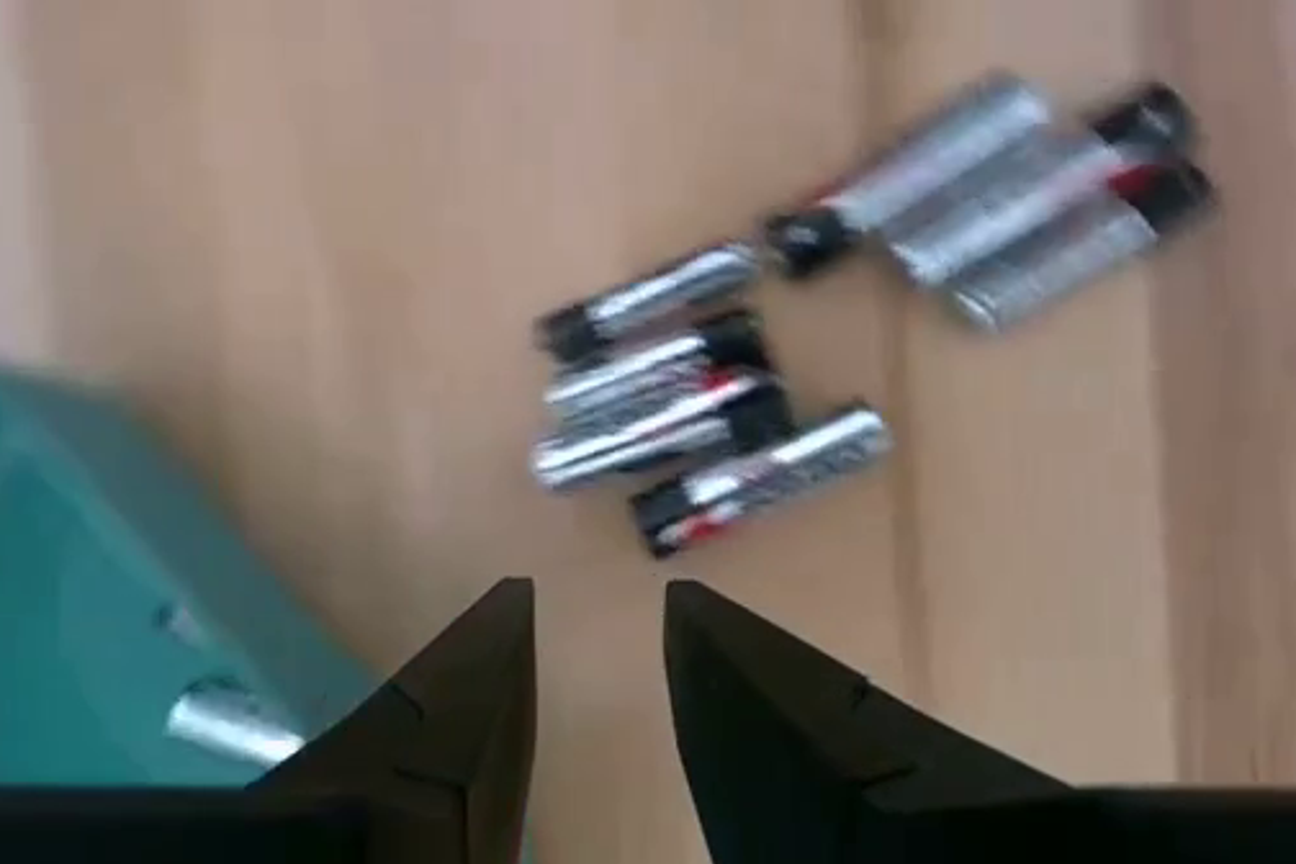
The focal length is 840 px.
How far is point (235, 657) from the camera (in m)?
0.139
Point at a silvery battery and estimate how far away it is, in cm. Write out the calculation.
Location: (1060, 165)
Edges: (896, 258), (1180, 101)
Size in pixels = √((1180 - 896)² + (258 - 101)²) = 325 px
True size ≈ 5.4 cm
Depth = focal length × true size / size in pixels = 840 × 5.4 / 325 = 14.0 cm
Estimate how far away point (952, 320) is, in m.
0.158
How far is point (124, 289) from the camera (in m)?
0.198
